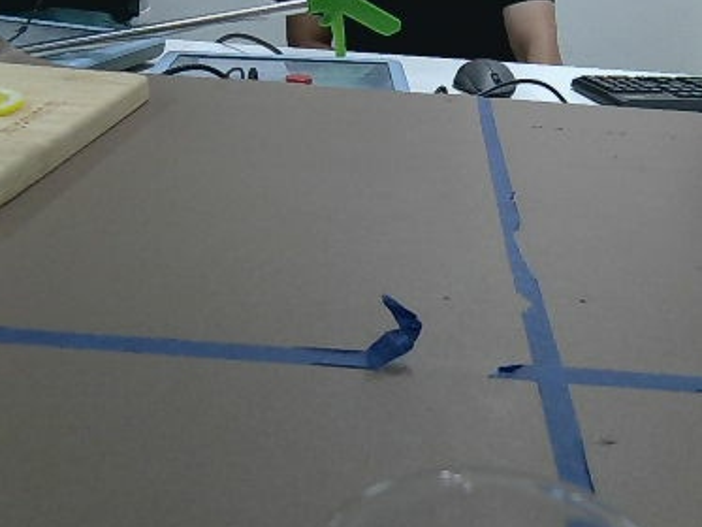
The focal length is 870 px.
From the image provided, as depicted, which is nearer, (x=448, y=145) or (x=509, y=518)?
(x=509, y=518)

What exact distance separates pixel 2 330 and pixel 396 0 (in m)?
1.325

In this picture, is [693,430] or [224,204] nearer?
[693,430]

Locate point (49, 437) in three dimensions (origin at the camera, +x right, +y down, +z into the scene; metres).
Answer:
(-0.085, 0.049, 0.252)

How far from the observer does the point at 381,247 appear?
38.8cm

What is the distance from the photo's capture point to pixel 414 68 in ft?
4.073

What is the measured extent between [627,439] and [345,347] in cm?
9.9

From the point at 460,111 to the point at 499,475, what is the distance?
1.331 feet

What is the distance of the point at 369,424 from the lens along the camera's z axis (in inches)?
10.42

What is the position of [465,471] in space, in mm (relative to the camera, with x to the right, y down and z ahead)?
(32, 58, 244)

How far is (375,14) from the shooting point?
1.238 metres

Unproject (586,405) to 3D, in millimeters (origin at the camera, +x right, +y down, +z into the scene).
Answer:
(76, 46, 278)

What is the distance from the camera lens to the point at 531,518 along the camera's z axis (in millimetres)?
229

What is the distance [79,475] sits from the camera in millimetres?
238

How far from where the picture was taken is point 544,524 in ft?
0.748

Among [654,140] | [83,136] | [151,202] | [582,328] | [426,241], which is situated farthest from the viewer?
[654,140]

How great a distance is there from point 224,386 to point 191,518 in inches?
2.39

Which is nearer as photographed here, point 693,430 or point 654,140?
point 693,430

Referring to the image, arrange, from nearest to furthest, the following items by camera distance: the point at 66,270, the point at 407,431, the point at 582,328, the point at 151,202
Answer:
the point at 407,431, the point at 582,328, the point at 66,270, the point at 151,202

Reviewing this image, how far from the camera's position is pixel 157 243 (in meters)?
0.378

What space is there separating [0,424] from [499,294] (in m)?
0.188

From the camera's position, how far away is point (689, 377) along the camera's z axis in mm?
298

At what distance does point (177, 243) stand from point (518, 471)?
7.57 inches
